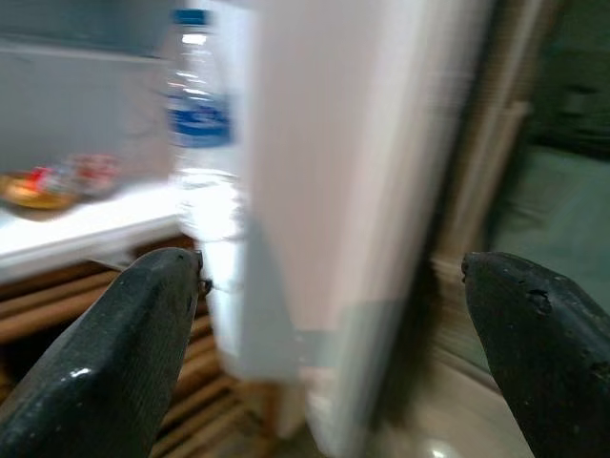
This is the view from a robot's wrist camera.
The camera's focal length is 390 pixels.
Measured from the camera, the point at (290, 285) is 25.1 cm away.
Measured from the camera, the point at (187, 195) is 41.8 cm away.
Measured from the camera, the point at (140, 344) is 6.5 cm away.
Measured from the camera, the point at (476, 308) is 9.4 cm away.
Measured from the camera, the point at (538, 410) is 7.1 cm away.
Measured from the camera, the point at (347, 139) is 20.9 cm away.
